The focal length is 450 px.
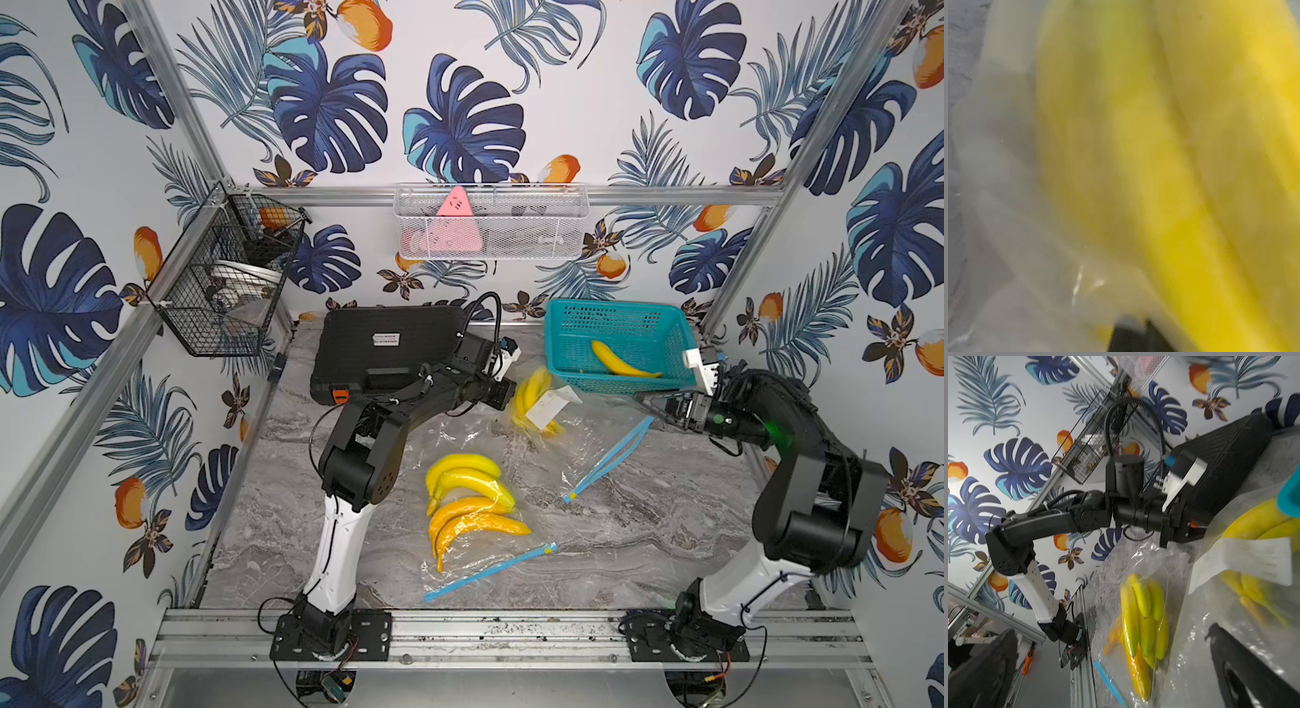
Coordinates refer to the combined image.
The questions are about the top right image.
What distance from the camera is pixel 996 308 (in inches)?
6.21

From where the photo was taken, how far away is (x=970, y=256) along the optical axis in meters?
0.16

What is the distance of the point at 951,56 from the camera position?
6.38 inches

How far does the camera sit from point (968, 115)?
0.16m

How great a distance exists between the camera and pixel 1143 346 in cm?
9.0

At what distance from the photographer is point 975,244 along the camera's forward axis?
0.518ft

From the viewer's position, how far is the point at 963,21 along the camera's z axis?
0.539 ft
